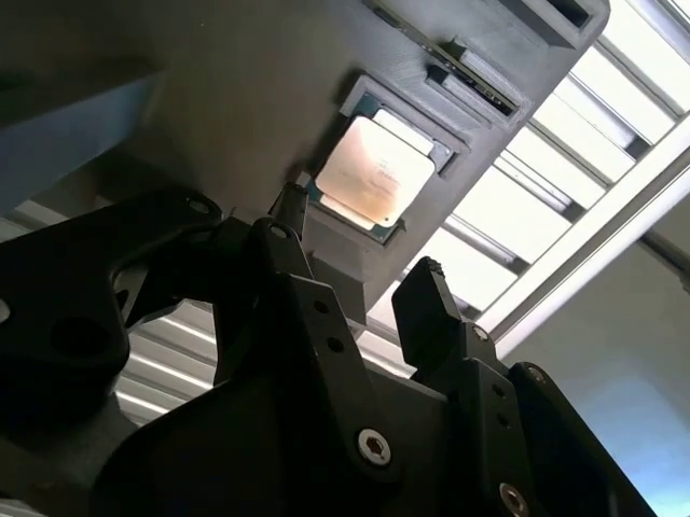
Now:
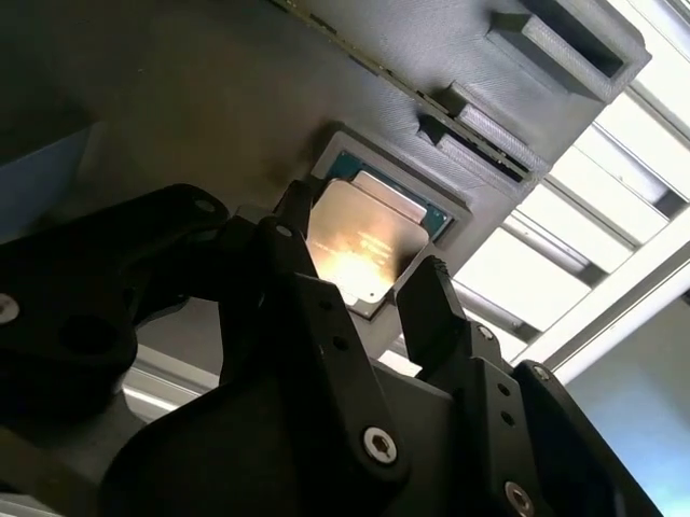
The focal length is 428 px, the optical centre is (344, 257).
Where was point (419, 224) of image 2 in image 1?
[427, 156]
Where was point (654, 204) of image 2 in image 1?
[625, 148]
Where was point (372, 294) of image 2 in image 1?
[387, 219]
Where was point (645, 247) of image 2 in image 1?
[616, 185]
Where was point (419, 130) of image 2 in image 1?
[427, 78]
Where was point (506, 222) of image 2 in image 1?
[499, 163]
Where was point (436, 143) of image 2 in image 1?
[441, 83]
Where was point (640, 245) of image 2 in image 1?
[613, 183]
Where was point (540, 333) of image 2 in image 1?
[529, 265]
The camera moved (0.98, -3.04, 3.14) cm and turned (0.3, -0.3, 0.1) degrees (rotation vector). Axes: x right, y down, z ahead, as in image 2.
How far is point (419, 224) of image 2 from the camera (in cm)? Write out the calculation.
In image 1: (427, 156)
Lens distortion: small
With the camera's turn undone = (427, 156) rotated by (-0.3, 0.3, -0.1) degrees = (429, 158)
Parallax in y = 158 - 224 = -66 px
Pixels from centre = 158 - 257 = -99 px
Depth = (focal length × move down - pixels from centre × move ahead) / parallax = (428 × (-3.04) - (-99) × 3.14) / (-66) = (-1301.12 - (-310.86)) / (-66) = -990.26 / (-66) = 15.0 cm
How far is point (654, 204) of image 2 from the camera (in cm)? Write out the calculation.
In image 1: (625, 148)
Lens distortion: small
With the camera's turn undone = (625, 148) rotated by (-0.3, 0.3, -0.1) degrees = (628, 150)
Parallax in y = 150 - 204 = -54 px
Pixels from centre = 150 - 257 = -107 px
Depth = (focal length × move down - pixels from centre × move ahead) / parallax = (428 × (-3.04) - (-107) × 3.14) / (-54) = (-1301.12 - (-335.98)) / (-54) = -965.14 / (-54) = 17.9 cm
